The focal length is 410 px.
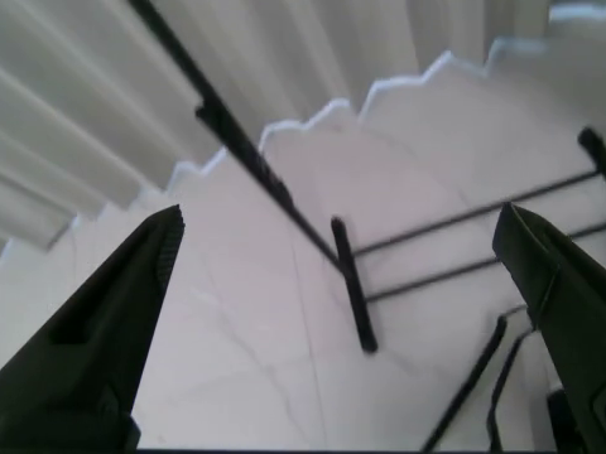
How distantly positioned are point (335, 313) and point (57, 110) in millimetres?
992

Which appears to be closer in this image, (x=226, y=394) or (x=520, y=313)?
(x=520, y=313)

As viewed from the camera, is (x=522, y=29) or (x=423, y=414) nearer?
(x=423, y=414)

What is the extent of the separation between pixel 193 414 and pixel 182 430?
0.053m

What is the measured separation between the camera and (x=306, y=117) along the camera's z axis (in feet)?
4.666

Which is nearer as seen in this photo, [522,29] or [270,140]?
[522,29]

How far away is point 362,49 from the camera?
1.249 metres

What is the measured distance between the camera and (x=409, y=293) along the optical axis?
107.9cm

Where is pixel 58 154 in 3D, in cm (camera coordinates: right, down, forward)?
(-79.2, -23.5, 133.0)

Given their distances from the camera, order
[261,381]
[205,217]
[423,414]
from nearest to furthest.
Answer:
[423,414] < [261,381] < [205,217]

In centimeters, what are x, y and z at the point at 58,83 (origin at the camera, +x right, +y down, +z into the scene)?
(-68.7, -40.3, 115.3)

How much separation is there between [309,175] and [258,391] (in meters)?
0.679

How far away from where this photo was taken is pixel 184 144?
144.4cm

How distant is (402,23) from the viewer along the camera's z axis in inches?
46.05

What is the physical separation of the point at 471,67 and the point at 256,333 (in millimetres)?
1058

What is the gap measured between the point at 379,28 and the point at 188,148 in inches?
29.29

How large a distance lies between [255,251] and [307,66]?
1.965 ft

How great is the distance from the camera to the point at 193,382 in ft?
3.915

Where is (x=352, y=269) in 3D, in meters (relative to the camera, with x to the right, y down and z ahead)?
(0.140, 0.118, 1.145)

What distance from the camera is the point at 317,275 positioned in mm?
1195

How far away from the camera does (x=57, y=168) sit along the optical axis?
1.356 m

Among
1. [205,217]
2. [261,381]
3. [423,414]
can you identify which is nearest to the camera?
[423,414]

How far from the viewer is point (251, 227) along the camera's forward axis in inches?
53.24
